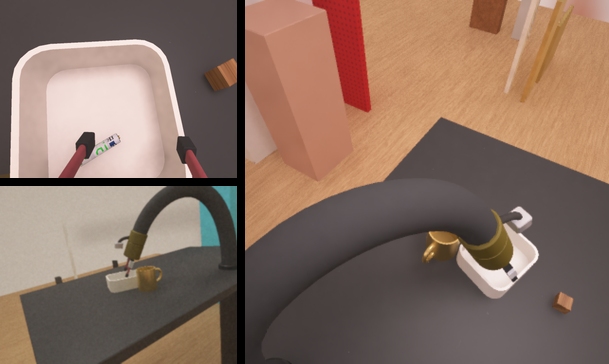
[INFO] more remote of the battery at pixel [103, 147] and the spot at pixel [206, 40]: The spot at pixel [206, 40]
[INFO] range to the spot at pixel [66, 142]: 15.2 centimetres
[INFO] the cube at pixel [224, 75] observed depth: 15.2 centimetres
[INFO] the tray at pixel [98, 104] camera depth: 16.2 centimetres
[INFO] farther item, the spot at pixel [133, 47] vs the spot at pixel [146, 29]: The spot at pixel [146, 29]
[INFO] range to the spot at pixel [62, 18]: 18.7 centimetres
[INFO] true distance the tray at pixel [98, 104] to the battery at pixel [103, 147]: 4.6 centimetres
